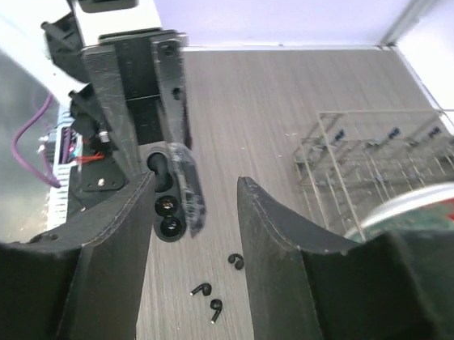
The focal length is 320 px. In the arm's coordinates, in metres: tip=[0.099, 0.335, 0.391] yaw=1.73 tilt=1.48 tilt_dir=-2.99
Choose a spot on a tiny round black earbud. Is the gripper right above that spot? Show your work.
Tiny round black earbud: at (216, 303)
Spot straight below the gripper: (181, 241)
Offset right in the picture ≈ 0.070 m
Offset up in the picture ≈ 0.002 m
Picture right, in the arm's axes = (cos(yaw), sin(yaw)) = (cos(1.73), sin(1.73)) = (-0.159, 0.987)
Picture up, in the arm's axes = (-sin(yaw), cos(yaw)) = (-0.987, -0.159)
Move = offset right × picture right + offset up × picture up = 0.070 × (-0.159, 0.987) + 0.002 × (-0.987, -0.159) = (-0.013, 0.069) m
New position = tip + move = (0.099, 0.335) + (-0.013, 0.069) = (0.086, 0.404) m
Distance to move = √((-0.013)² + 0.069²) = 0.070 m
Lined up (within 0.02 m)? 0.070 ≥ 0.02, so no
